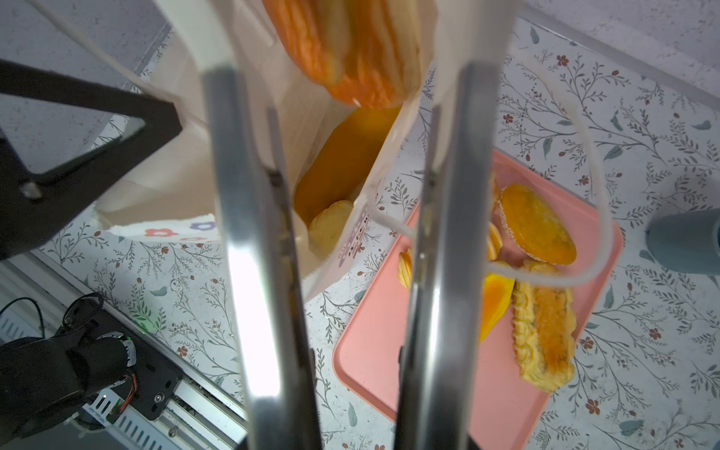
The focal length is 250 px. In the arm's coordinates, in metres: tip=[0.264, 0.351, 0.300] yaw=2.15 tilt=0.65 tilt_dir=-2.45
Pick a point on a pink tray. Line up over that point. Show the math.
Pink tray: pixel (508, 404)
Going straight down, the gripper lands at: (372, 291)
Error right in the image: about 0.181 m
Error up in the image: about -0.140 m
Image right, in the arm's axes = (cos(yaw), sin(yaw)) = (cos(2.15), sin(2.15)) = (-0.547, 0.837)
Image up, in the arm's axes = (-sin(yaw), cos(yaw)) = (-0.837, -0.547)
Move = error right * image right + error up * image up = 0.181 * (-0.547, 0.837) + (-0.140) * (-0.837, -0.547) = (0.018, 0.228) m
Target = tip + move = (0.264, 0.351) + (0.018, 0.228) = (0.282, 0.579) m
Distance to move = sqrt(0.018^2 + 0.228^2) = 0.229 m
Lined up before moving (within 0.02 m)? 0.229 >= 0.02, so no
